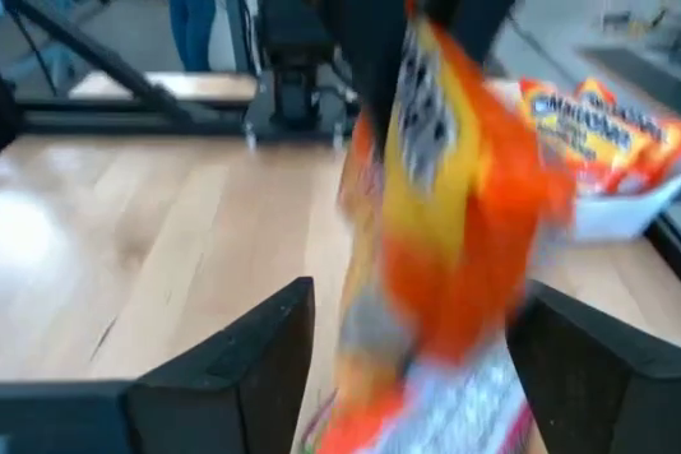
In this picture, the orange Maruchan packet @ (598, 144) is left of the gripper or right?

Right.

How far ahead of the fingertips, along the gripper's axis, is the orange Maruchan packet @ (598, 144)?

10.4 in.

